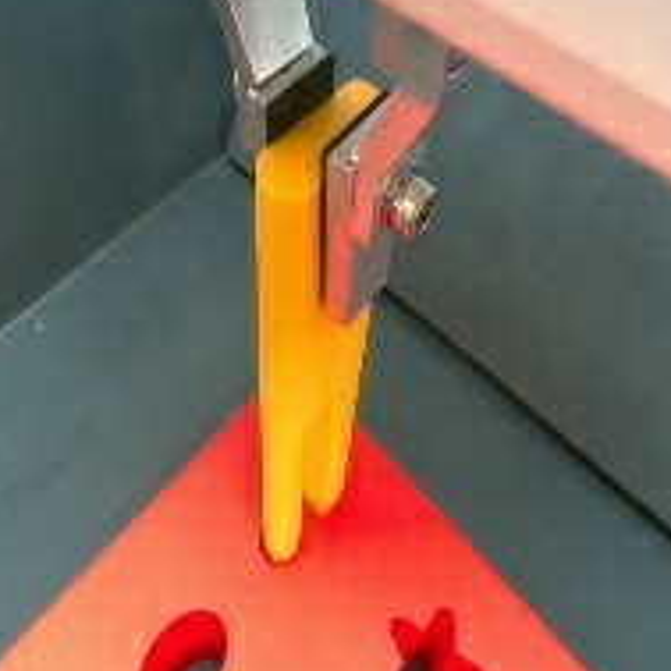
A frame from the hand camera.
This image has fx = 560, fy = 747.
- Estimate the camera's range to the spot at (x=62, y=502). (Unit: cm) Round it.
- 27cm
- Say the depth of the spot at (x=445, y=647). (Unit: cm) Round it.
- 22cm
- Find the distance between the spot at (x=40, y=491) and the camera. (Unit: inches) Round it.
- 11in
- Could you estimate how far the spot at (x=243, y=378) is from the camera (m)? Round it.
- 0.32m
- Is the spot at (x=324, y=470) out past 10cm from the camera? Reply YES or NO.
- YES
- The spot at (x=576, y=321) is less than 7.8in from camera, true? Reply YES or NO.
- NO
